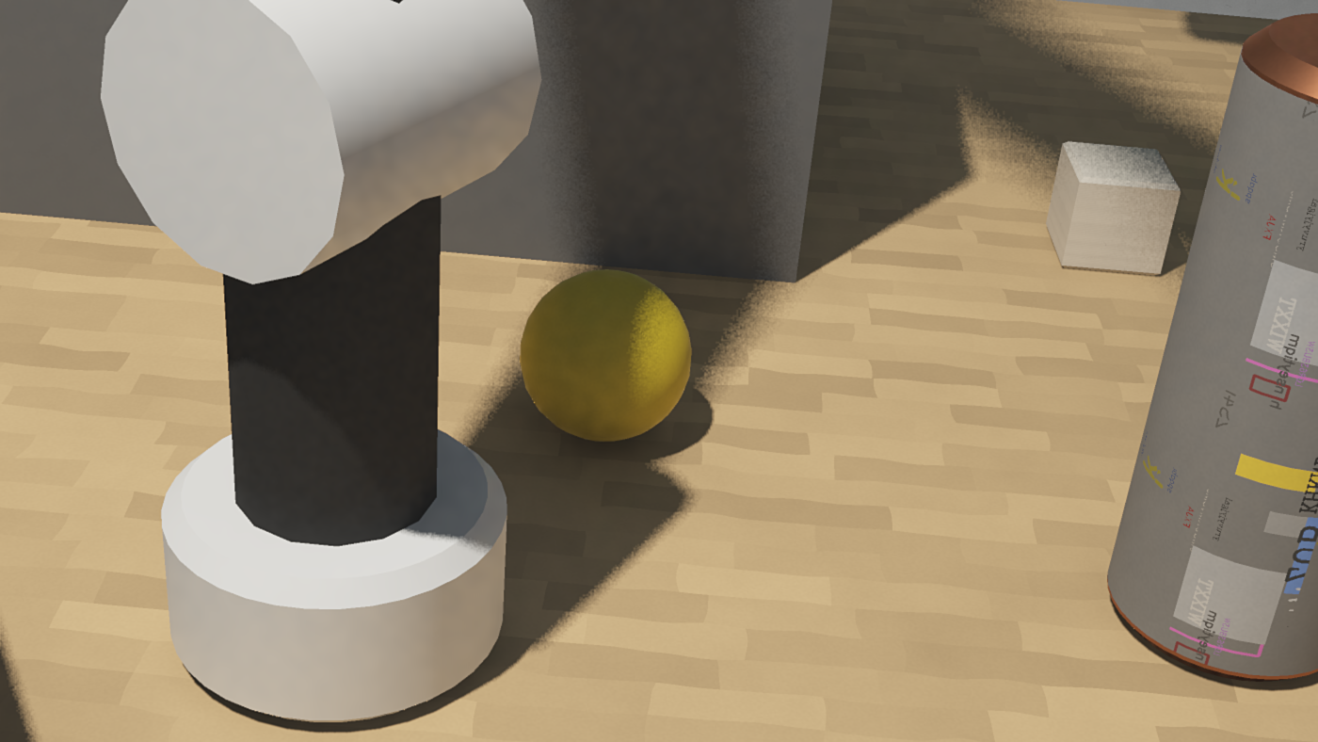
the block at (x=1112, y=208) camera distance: 53.2 centimetres
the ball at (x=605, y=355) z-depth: 40.7 centimetres
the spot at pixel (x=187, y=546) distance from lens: 32.8 centimetres
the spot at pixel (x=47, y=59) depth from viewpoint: 49.5 centimetres
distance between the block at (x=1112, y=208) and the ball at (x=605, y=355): 20.3 centimetres
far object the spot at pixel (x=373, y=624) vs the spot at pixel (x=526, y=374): the spot at pixel (x=526, y=374)
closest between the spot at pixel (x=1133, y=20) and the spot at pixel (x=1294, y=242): the spot at pixel (x=1294, y=242)
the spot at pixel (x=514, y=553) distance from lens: 39.0 centimetres
